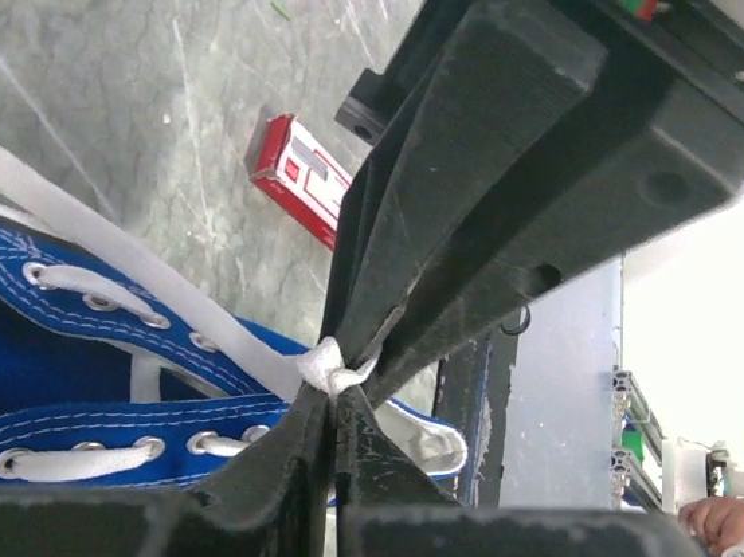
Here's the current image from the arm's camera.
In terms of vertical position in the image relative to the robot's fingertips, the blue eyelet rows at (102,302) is further up.
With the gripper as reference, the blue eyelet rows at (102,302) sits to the left.
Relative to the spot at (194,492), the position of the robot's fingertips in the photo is higher.
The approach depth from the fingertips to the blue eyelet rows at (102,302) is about 27 millimeters.
